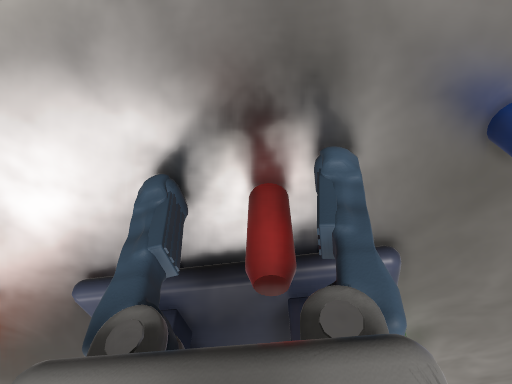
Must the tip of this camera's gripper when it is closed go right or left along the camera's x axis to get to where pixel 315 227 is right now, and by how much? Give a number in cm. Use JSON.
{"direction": "right", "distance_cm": 3.3}

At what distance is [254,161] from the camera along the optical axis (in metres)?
0.12

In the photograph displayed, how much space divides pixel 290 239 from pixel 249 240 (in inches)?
0.58

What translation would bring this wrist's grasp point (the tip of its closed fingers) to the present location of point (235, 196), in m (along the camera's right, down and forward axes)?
(-0.006, 0.006, 0.007)

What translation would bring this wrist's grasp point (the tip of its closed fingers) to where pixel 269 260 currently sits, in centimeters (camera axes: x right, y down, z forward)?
(0.8, 2.6, -2.9)

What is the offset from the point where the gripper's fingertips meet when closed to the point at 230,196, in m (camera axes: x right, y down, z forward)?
(-0.008, 0.006, 0.007)

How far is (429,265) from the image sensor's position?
0.16 m

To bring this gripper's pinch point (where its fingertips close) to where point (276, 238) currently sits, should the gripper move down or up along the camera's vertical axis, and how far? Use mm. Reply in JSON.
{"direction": "down", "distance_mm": 20}

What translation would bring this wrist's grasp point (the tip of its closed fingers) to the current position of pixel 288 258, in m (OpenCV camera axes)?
(0.014, 0.026, -0.027)

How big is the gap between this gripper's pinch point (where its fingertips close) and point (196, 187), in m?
0.02

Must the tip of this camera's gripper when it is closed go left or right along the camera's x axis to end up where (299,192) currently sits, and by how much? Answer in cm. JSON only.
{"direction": "right", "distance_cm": 2.3}

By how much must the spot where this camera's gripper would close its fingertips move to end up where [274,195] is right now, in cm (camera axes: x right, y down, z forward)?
(1.1, 0.5, -0.4)

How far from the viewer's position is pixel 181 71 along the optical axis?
0.10m

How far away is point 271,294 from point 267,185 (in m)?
0.05

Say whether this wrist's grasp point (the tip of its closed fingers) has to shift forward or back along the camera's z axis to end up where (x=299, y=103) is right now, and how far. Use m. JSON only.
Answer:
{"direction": "back", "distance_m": 0.020}

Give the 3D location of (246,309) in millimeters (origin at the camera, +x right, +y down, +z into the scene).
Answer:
(-5, 66, 163)

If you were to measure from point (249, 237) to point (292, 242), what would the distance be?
0.02 metres

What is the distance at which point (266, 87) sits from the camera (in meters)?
0.10

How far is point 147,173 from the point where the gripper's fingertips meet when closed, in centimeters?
4.3

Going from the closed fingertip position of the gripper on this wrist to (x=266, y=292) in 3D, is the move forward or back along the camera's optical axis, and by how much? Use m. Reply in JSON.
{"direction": "back", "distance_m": 0.025}
